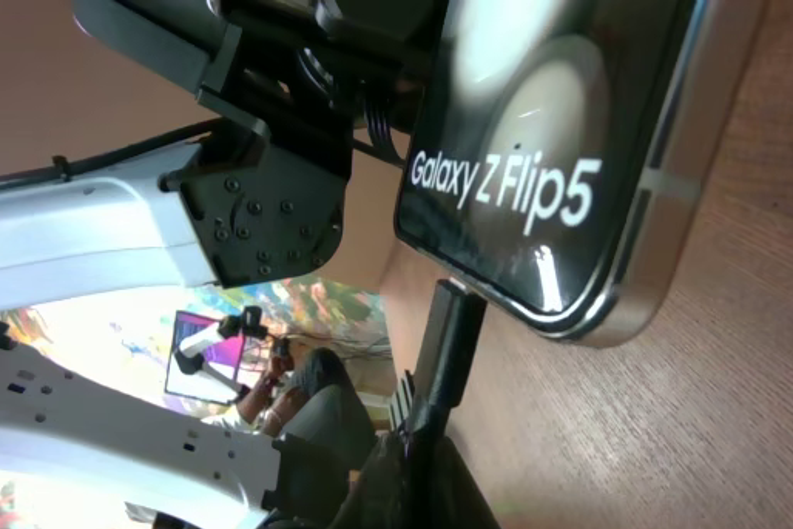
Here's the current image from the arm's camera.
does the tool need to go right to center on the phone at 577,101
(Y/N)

Y

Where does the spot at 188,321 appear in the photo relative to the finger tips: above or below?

above

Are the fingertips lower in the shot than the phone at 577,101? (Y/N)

Y

